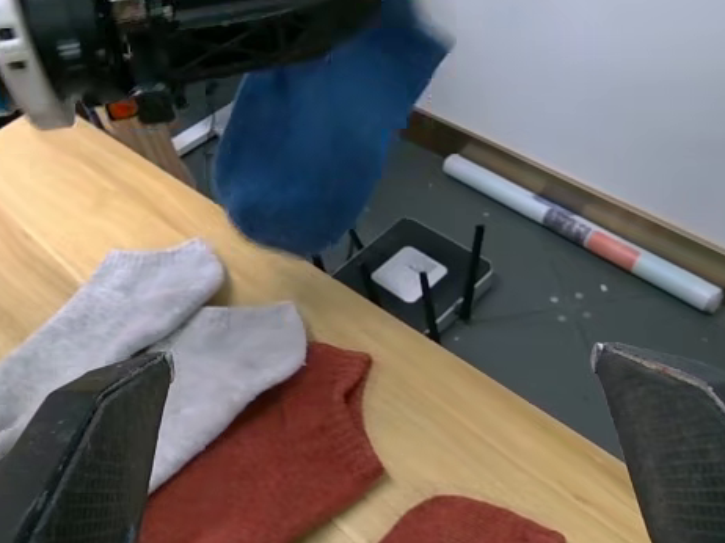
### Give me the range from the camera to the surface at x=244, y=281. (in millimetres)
369 millimetres

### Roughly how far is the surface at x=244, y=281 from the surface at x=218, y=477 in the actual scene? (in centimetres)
13.0 centimetres

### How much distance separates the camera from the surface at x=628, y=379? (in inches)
3.7 inches

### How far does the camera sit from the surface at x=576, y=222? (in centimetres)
120.9 centimetres

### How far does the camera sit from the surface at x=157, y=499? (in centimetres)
27.1 centimetres

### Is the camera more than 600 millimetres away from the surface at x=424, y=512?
no

